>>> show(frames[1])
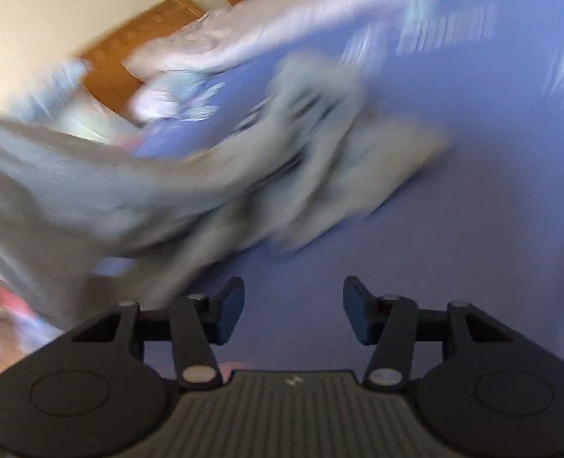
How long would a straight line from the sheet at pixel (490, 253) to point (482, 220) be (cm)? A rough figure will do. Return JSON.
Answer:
{"result_cm": 2}
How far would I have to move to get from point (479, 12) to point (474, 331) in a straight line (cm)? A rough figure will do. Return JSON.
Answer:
{"result_cm": 47}
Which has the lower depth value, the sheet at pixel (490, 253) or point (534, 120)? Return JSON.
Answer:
{"result": "sheet at pixel (490, 253)"}
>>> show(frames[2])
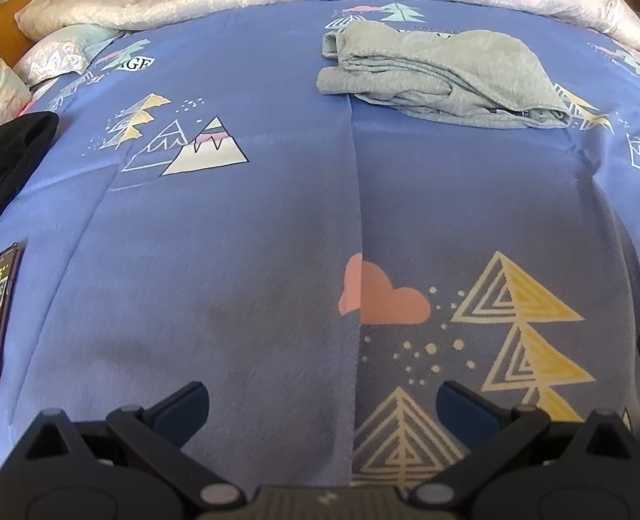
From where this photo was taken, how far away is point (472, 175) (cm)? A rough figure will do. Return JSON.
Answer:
{"result_cm": 28}
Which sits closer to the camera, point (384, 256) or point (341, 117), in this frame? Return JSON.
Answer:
{"result": "point (384, 256)"}
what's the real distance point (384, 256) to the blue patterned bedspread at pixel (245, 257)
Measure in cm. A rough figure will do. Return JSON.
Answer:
{"result_cm": 9}
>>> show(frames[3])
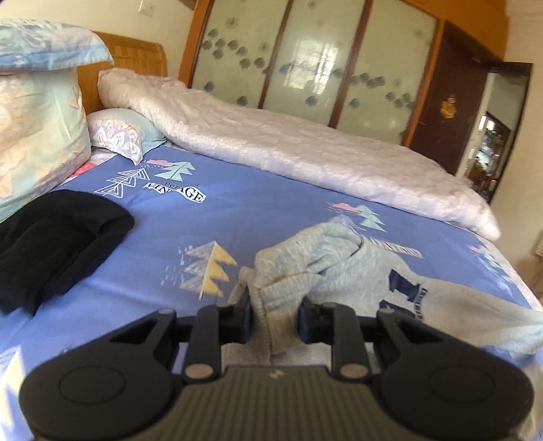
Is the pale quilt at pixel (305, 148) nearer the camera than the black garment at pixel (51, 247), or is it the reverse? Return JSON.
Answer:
{"result": "black garment"}
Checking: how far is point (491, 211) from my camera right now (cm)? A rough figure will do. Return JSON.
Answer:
{"result_cm": 93}
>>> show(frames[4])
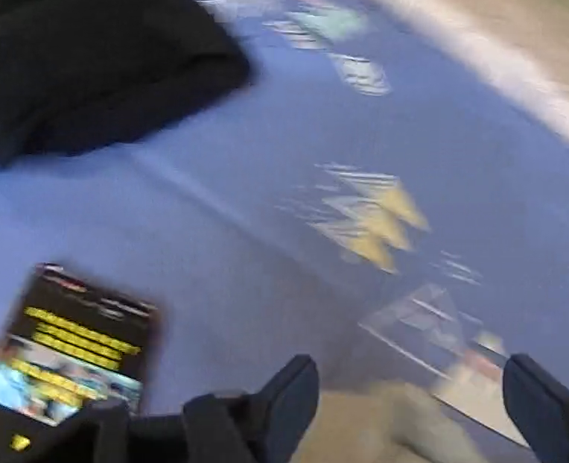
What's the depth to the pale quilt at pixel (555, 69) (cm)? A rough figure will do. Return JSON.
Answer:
{"result_cm": 90}
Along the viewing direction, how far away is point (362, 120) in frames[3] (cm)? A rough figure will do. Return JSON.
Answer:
{"result_cm": 205}
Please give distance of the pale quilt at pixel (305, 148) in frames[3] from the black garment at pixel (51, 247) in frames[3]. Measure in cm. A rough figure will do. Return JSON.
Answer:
{"result_cm": 93}
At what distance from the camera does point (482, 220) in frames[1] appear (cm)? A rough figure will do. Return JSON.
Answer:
{"result_cm": 15}
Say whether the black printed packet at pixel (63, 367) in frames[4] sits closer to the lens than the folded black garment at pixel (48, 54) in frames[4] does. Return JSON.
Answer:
{"result": true}
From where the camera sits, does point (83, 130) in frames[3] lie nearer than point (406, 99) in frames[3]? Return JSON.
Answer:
{"result": true}
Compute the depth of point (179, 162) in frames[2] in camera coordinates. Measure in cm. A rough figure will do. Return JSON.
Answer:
{"result_cm": 34}
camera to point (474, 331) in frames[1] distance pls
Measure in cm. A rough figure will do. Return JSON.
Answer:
{"result_cm": 7}
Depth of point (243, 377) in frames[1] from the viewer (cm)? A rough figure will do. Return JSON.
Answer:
{"result_cm": 6}
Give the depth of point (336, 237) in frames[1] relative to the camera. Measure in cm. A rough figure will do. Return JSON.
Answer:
{"result_cm": 21}
